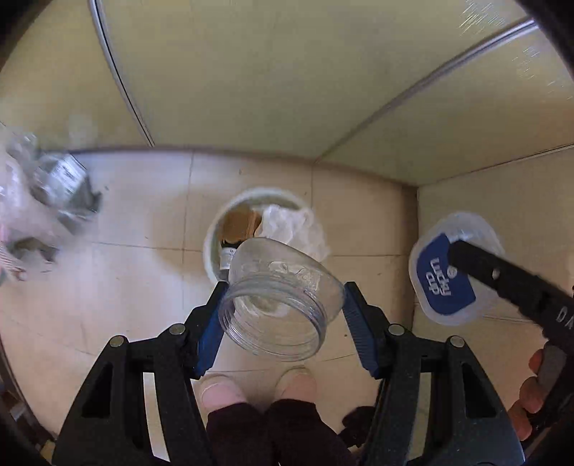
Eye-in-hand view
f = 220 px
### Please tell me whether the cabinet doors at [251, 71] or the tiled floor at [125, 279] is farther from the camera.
the tiled floor

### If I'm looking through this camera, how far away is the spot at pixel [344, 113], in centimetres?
29.6 centimetres

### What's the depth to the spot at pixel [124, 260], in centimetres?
38.0 centimetres

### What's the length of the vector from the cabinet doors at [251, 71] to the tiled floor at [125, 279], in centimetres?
46.0 centimetres

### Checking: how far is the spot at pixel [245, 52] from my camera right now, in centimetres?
17.6 centimetres

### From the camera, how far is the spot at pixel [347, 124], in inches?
13.1 inches

